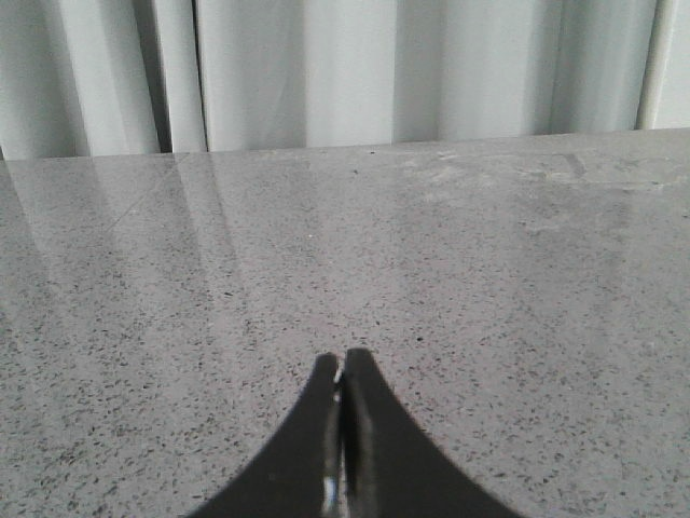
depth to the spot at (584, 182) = 487 mm
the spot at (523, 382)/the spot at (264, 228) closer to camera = the spot at (523, 382)
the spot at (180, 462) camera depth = 212 mm
